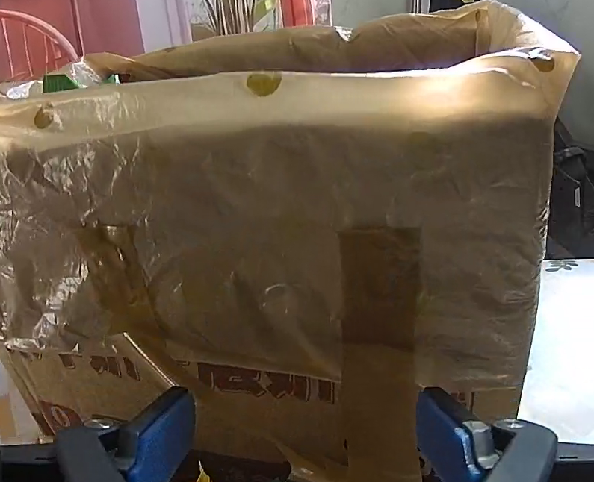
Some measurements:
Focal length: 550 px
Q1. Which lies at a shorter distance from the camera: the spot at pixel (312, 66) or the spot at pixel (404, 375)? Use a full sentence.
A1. In this photo, of the spot at pixel (312, 66) and the spot at pixel (404, 375), the one closer to the camera is the spot at pixel (404, 375).

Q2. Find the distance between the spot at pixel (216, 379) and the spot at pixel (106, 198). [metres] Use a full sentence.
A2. The Euclidean distance from the spot at pixel (216, 379) to the spot at pixel (106, 198) measures 0.089 m.

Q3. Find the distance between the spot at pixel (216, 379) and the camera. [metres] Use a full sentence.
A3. From the viewpoint of this photo, the spot at pixel (216, 379) is 0.229 m away.

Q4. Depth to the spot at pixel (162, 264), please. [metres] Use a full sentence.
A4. The range from the camera to the spot at pixel (162, 264) is 0.203 m.

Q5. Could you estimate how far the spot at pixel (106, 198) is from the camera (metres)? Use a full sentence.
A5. The picture puts the spot at pixel (106, 198) at a depth of 0.195 m.

